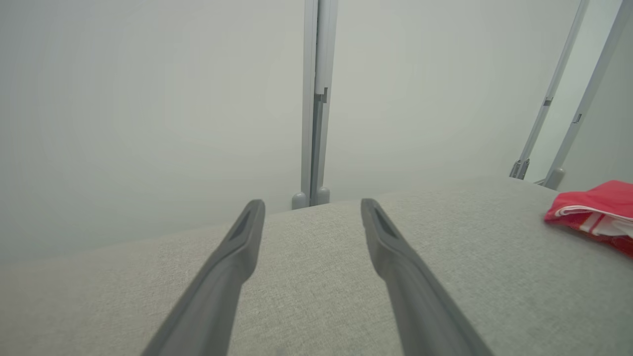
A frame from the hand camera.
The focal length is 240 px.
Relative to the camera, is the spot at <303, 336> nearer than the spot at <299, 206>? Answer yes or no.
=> Yes
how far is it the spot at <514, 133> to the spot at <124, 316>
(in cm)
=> 123.5 centimetres
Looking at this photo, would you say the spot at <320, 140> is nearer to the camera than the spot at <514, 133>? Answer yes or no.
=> Yes
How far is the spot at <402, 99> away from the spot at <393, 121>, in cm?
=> 6.2 centimetres
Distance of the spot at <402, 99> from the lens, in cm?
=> 66.9 centimetres
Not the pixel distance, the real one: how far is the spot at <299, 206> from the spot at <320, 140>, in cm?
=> 18.7 centimetres
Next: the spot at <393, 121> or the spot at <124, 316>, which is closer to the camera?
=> The spot at <124, 316>
